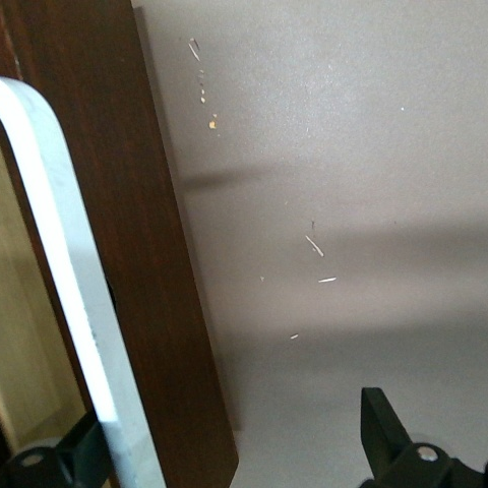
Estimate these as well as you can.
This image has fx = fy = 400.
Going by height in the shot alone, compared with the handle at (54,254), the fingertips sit lower.
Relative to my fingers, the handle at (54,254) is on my left.
